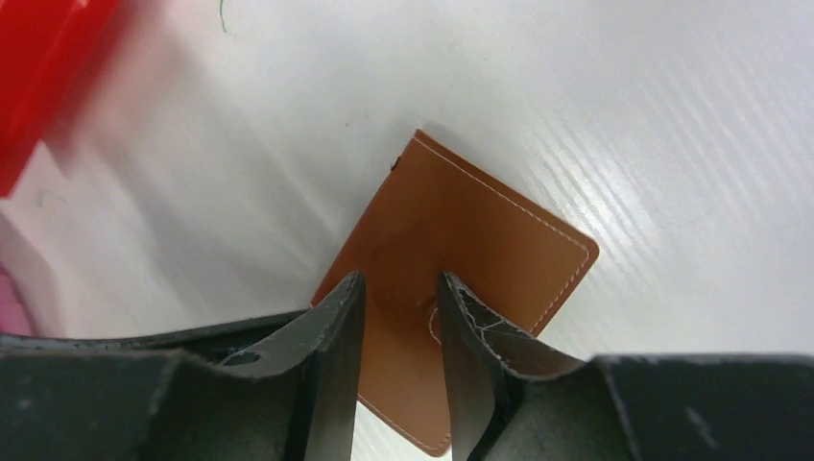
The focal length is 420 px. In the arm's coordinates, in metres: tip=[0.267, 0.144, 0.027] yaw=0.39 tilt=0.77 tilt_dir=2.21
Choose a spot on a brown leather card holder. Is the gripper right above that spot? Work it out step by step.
Brown leather card holder: pixel (444, 221)
Spot straight below the gripper: (409, 269)
Gap right in the picture ~ 0.013 m
Gap up in the picture ~ 0.019 m
Picture right, in the arm's axes = (cos(yaw), sin(yaw)) = (cos(0.39), sin(0.39)) = (0.925, 0.380)
Picture up, in the arm's axes = (-sin(yaw), cos(yaw)) = (-0.380, 0.925)
Move = gap right * picture right + gap up * picture up = 0.013 * (0.925, 0.380) + 0.019 * (-0.380, 0.925) = (0.005, 0.023) m
New position = tip + move = (0.267, 0.144) + (0.005, 0.023) = (0.272, 0.167) m
Length of the move = sqrt(0.005**2 + 0.023**2) = 0.024 m
Lined up (within 0.02 m)? 0.024 >= 0.02, so no
